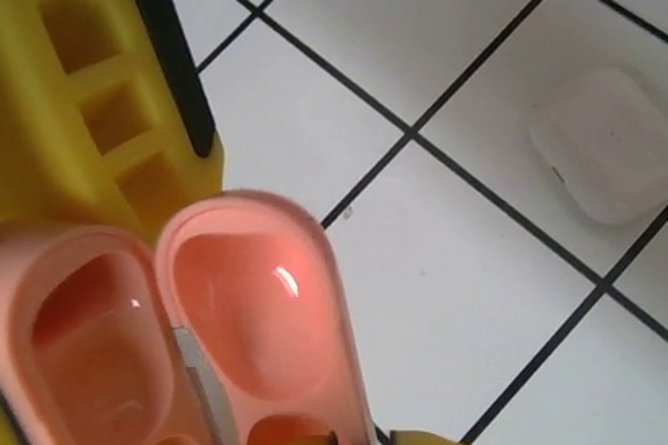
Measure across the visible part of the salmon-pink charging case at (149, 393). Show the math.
Real span ≈ 4.0 cm
Opposite edges: (12, 412), (356, 365)
Span in pixels = sqrt((356 - 12)^2 + (412 - 365)^2) = 347 px
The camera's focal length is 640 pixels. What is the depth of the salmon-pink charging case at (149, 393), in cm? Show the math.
Distance = focal length * real span / span in pixels = 640 * 4.0 / 347 = 7.4 cm
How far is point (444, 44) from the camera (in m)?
0.285
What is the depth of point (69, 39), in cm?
8.4
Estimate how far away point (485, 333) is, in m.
0.248
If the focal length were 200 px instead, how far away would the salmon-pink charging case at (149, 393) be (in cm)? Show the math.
Distance = focal length * real span / span in pixels = 200 * 4.0 / 347 = 2.3 cm
